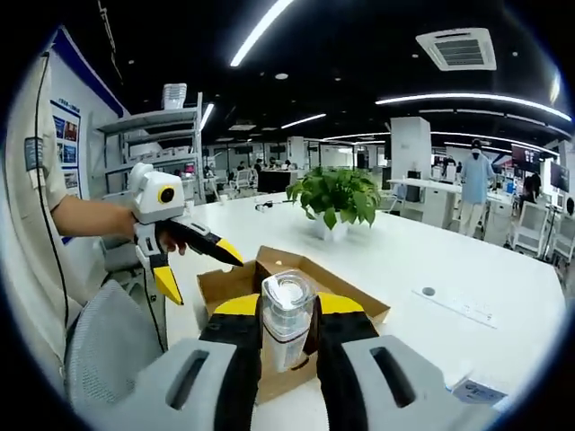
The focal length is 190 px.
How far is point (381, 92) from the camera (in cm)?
312.0
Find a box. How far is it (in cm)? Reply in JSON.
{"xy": [371, 305], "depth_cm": 33.9}
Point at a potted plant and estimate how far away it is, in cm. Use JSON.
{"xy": [338, 193], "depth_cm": 65.2}
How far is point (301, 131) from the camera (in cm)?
573.7
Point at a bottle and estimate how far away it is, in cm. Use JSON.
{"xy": [287, 302], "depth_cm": 9.5}
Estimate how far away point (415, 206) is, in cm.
369.7
